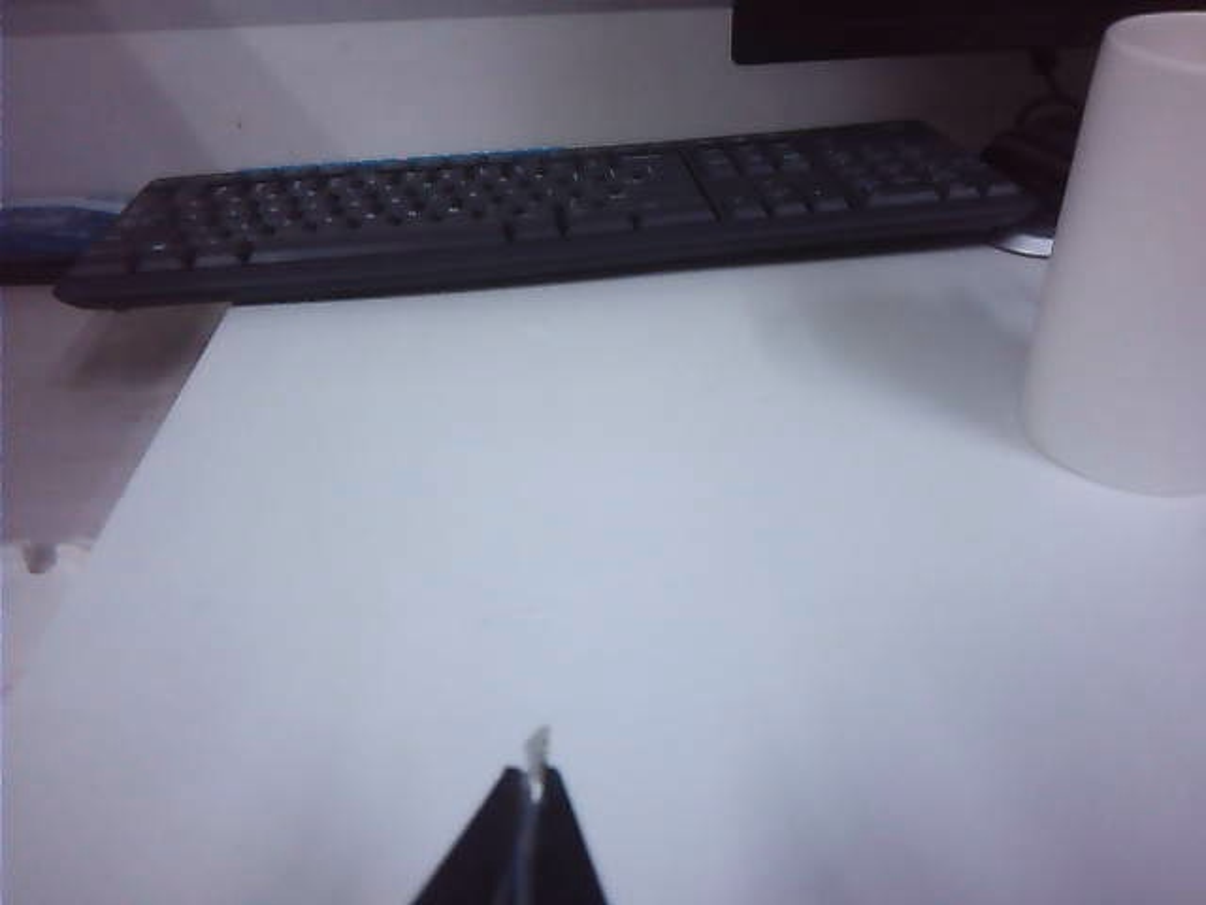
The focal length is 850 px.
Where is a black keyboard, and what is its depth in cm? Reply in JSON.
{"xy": [549, 206], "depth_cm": 40.7}
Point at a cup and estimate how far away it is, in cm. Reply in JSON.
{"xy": [1129, 264], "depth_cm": 23.5}
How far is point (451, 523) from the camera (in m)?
0.26
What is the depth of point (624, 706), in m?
0.21
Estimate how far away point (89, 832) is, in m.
0.19
